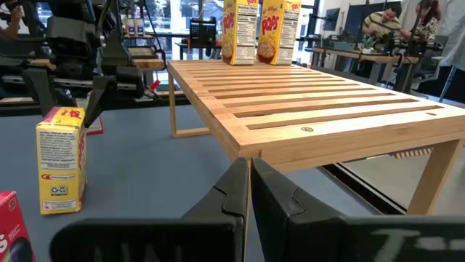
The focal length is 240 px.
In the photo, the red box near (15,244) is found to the left of the gripper.
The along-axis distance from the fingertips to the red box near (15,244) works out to 4.2 cm.
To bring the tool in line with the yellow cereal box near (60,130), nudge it left.
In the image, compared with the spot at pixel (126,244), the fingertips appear higher.
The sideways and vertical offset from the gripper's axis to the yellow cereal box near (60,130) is 20.6 cm left and 4.0 cm down.
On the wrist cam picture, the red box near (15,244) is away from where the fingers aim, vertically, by 9.1 cm down.
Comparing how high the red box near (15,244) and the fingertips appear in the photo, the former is lower.
